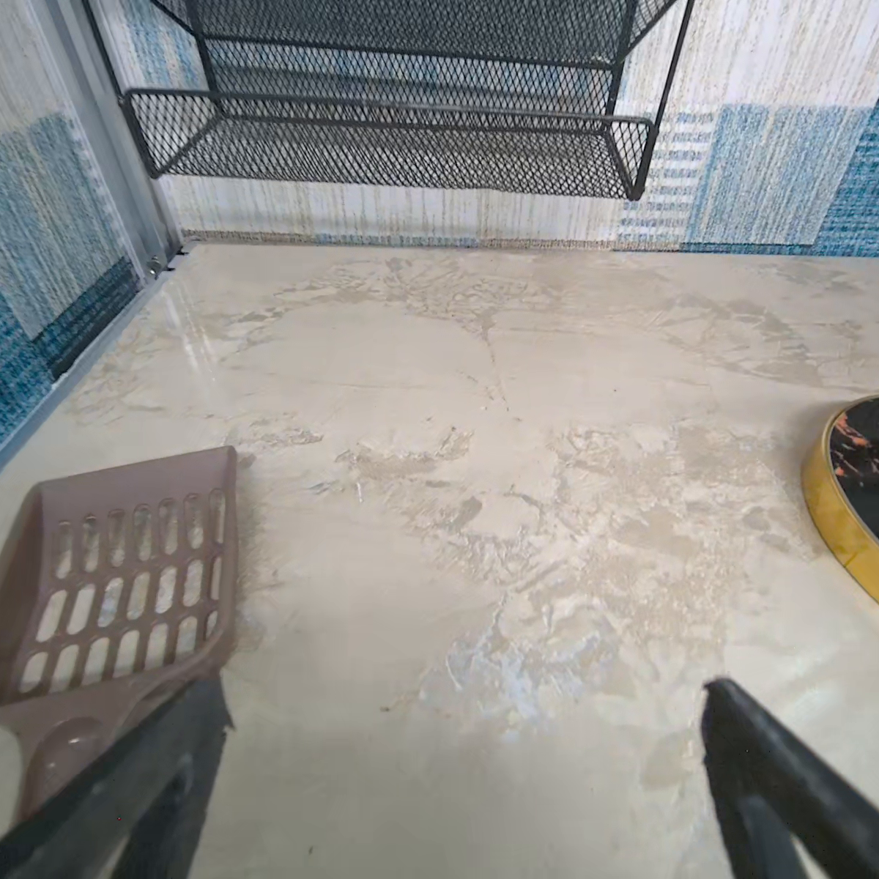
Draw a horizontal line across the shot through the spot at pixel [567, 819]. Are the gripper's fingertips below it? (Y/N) N.
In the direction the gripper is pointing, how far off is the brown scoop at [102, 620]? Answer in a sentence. Looking down the gripper's axis, the fingertips are behind the brown scoop at [102, 620] by 8.0 cm.
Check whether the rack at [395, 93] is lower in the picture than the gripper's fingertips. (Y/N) N.
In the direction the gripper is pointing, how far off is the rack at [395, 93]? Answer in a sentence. Looking down the gripper's axis, the fingertips are behind the rack at [395, 93] by 40.0 cm.
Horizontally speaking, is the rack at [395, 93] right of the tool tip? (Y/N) N.
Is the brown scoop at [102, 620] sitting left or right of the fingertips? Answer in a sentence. In this image, the brown scoop at [102, 620] sits on the gripper's left.
